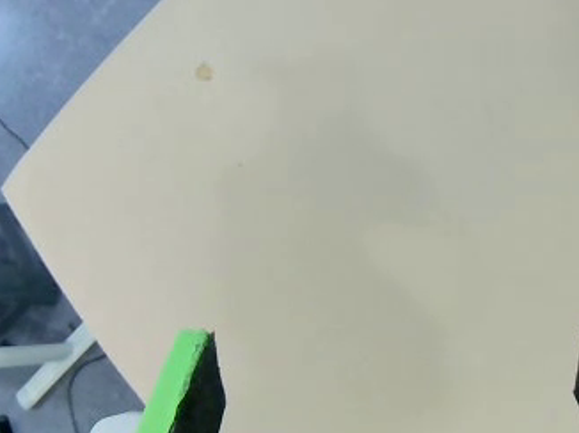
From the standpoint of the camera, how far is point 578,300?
1.583 ft

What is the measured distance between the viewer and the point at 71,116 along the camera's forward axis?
2.171 feet

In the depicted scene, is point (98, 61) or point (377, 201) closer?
point (377, 201)

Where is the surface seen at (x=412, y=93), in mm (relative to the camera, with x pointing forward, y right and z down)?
(547, 106, -107)

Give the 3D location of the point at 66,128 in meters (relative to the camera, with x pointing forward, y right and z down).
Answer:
(0.662, -0.241, -0.089)

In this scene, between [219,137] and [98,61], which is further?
[98,61]

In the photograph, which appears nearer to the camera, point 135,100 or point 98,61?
point 135,100

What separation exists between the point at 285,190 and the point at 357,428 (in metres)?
0.216

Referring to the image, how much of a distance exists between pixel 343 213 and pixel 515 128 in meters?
0.165

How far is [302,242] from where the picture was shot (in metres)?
0.563

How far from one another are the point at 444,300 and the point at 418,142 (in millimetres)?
136

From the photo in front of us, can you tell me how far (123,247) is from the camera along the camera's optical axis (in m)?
0.620

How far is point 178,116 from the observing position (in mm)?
619

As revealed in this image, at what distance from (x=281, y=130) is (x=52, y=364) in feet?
4.315

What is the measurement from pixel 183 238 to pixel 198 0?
0.788ft

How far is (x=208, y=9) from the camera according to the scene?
62.5 centimetres

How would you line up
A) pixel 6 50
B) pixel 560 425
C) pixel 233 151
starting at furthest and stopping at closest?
pixel 6 50 → pixel 233 151 → pixel 560 425

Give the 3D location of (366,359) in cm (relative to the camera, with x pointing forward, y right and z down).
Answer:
(53.2, 6.2, 12.1)

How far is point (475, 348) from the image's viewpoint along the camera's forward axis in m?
0.505

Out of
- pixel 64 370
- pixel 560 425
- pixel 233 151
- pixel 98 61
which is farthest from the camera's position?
pixel 98 61

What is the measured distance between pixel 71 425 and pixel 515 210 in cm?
151.8

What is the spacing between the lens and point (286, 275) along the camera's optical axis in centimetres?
56.4

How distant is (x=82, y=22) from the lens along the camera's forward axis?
5.881ft
